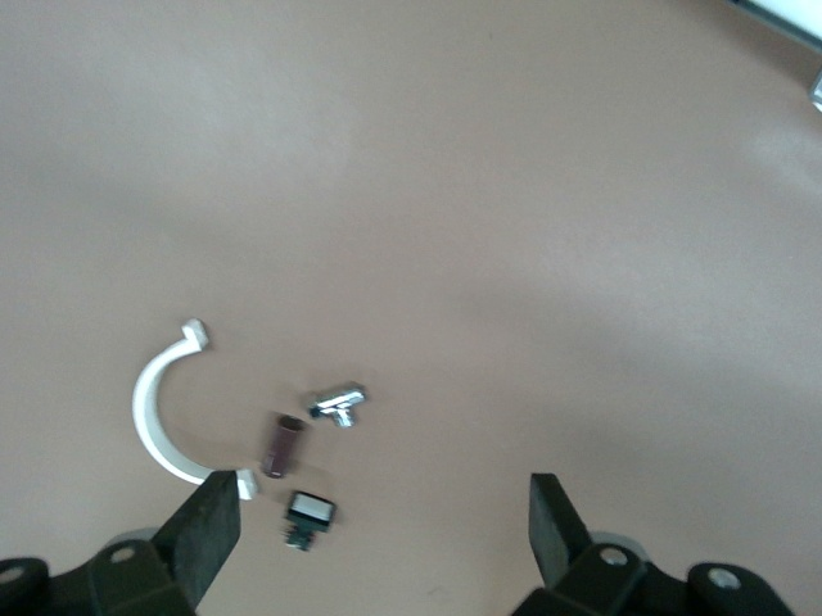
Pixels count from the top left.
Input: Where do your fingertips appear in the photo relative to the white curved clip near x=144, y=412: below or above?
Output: In the photo, the fingertips are below the white curved clip near x=144, y=412.
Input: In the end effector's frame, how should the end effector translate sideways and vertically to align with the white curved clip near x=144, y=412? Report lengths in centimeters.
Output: Move the gripper 27.4 centimeters to the left and 7.3 centimeters down.
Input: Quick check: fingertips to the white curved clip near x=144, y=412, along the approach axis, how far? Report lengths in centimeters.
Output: It's 34.9 centimeters.
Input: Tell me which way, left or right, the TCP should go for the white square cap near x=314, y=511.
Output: Confirmed: left.
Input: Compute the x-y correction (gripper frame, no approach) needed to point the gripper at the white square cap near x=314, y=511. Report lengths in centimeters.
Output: Aligning the claw with the white square cap near x=314, y=511 in gripper coordinates takes 10.0 centimeters to the left and 18.4 centimeters down.
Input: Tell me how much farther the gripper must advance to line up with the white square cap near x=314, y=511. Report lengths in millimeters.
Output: Approximately 357 millimeters.
